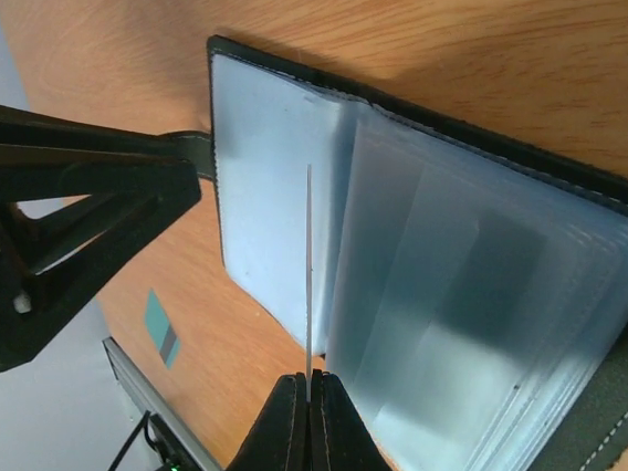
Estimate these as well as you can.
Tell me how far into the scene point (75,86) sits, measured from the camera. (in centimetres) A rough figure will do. 32 cm
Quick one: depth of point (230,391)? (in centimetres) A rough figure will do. 28 cm
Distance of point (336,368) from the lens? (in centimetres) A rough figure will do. 14 cm
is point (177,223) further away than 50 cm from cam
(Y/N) N
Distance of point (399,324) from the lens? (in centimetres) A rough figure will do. 11 cm
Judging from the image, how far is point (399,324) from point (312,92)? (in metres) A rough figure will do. 0.07 m
